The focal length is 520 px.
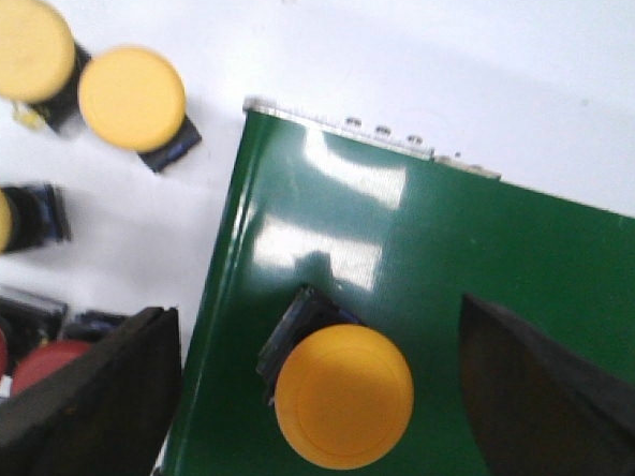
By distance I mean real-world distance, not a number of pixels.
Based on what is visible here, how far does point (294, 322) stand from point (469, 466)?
99 mm

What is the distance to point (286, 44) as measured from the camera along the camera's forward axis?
0.901 feet

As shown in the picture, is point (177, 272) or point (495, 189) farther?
point (177, 272)

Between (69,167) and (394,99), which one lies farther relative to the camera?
(394,99)

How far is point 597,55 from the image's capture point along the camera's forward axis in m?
0.304

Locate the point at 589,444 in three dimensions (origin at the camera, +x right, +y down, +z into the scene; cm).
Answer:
(3.7, 2.8, 7.3)

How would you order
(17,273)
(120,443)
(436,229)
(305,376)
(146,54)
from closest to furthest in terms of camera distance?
1. (120,443)
2. (305,376)
3. (146,54)
4. (436,229)
5. (17,273)

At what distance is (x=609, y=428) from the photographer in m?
0.070

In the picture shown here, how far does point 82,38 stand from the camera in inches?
10.20

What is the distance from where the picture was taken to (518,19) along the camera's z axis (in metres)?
0.296

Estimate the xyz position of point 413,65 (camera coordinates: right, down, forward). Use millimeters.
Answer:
(53, -95, 287)

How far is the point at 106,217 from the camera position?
0.877ft

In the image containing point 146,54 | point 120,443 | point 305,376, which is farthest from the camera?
point 146,54

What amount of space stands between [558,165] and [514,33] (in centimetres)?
7.9

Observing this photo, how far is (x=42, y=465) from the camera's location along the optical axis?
68 mm

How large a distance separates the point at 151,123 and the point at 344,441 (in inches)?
5.15

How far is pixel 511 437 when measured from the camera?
0.313 feet

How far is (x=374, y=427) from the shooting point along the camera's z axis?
0.484ft

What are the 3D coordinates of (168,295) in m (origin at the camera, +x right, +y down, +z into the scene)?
(-0.076, 0.029, 0.273)

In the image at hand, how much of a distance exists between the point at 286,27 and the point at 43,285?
18.1cm

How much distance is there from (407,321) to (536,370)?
135mm

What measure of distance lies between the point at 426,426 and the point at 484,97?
7.05 inches

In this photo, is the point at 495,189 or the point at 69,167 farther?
the point at 69,167
